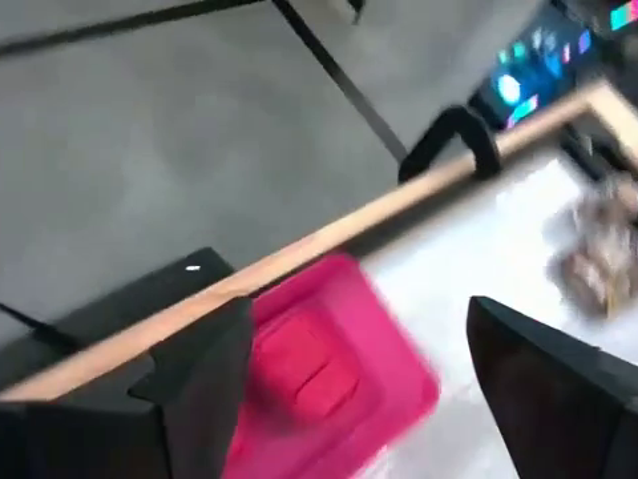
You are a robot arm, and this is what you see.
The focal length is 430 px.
Is the red boxes seen at <302, 366> leftwards compared to the claw? Answer yes or no.
yes
For the gripper to line up with the red boxes seen at <302, 366>, what vertical move in the tool frame is needed? [mm] A rough figure will do. Just the number. Count down as positive.
146
From the fingertips, how far forward (along the gripper axis) is the red boxes seen at <302, 366>? [mm] A rough figure will do. Just the number.
182
